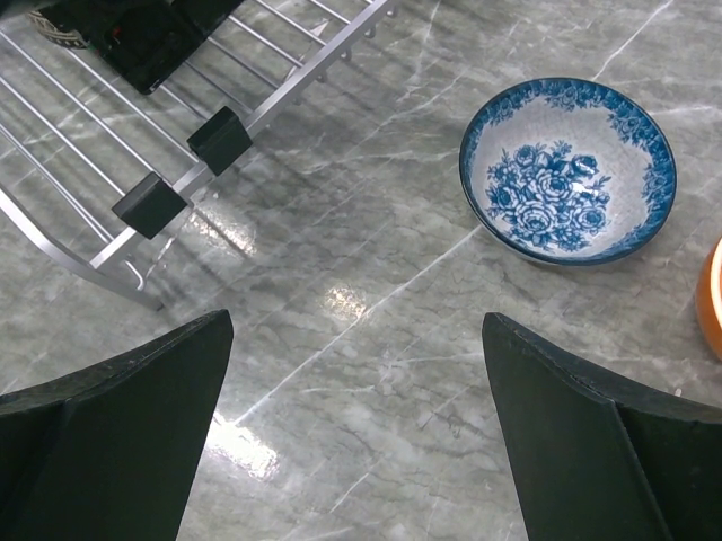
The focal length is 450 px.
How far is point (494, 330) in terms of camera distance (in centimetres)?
13.7

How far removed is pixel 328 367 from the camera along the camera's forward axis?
0.282 m

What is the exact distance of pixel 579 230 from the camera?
0.281m

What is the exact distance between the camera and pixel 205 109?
1.139ft

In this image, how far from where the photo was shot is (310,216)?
314mm

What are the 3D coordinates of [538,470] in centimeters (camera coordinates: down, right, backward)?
(4.6, 3.9, -10.0)

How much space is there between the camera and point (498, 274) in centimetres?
29.2

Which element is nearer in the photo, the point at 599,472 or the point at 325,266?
the point at 599,472

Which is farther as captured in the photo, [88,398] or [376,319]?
[376,319]

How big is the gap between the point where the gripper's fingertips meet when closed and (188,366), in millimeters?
54

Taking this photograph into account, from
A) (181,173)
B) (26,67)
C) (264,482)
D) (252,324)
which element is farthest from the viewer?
(26,67)

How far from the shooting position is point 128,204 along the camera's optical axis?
0.229 meters

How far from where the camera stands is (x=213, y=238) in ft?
1.032

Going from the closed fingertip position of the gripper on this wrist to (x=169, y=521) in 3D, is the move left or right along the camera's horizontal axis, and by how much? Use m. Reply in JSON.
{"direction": "left", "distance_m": 0.044}

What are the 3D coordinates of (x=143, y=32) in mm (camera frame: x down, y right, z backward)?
(-128, -122, -238)

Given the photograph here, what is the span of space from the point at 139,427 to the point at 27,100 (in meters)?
0.394

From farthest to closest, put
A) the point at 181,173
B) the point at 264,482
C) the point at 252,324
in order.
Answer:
1. the point at 181,173
2. the point at 252,324
3. the point at 264,482

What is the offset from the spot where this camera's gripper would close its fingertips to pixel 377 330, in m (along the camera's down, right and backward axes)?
(0.022, 0.010, -0.138)

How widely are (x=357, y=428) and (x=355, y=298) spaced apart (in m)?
0.082

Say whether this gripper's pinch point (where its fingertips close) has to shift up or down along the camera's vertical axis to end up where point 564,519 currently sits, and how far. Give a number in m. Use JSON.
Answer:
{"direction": "down", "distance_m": 0.031}

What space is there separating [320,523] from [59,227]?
10.99 inches

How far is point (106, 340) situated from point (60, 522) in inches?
10.20

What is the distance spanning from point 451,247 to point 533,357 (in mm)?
199

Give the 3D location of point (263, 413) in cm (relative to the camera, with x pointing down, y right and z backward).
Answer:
(9.1, -6.6, -27.7)

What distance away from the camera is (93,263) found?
0.237 m

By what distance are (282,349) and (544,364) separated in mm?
215

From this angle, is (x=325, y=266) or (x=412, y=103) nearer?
(x=325, y=266)
